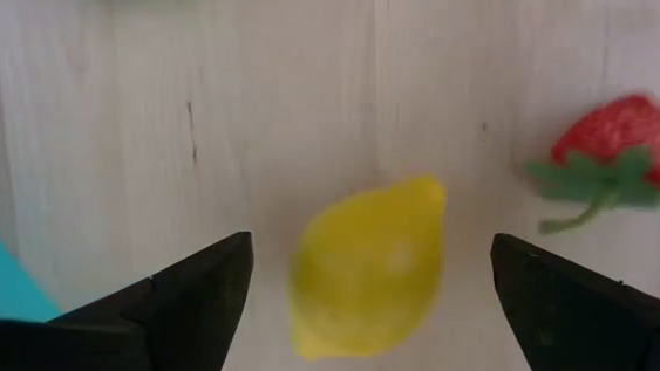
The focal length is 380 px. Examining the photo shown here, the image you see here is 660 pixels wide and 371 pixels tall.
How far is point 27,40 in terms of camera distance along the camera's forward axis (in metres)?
0.140

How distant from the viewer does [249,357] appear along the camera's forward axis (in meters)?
0.135

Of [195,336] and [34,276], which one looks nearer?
[195,336]

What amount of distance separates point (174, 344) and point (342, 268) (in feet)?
0.144

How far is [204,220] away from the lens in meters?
0.134

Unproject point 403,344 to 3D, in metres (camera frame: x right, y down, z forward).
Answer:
(0.025, 0.054, 0.128)

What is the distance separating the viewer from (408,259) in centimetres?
9.8

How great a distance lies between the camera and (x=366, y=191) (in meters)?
0.127

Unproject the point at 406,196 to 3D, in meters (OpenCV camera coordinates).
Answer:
(0.022, 0.003, 0.109)

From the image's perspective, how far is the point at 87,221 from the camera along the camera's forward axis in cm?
14.0

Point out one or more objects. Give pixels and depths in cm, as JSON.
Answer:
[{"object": "red strawberry", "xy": [617, 158], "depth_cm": 9.7}, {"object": "yellow lemon", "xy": [368, 263], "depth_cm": 9.7}]

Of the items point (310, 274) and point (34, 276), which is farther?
point (34, 276)

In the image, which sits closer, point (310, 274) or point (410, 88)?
point (310, 274)

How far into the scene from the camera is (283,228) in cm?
13.1

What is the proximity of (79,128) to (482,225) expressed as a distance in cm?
14.6

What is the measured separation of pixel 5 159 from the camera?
0.470 feet

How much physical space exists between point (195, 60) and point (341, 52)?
2.02 inches

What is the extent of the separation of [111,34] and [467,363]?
16.9 cm
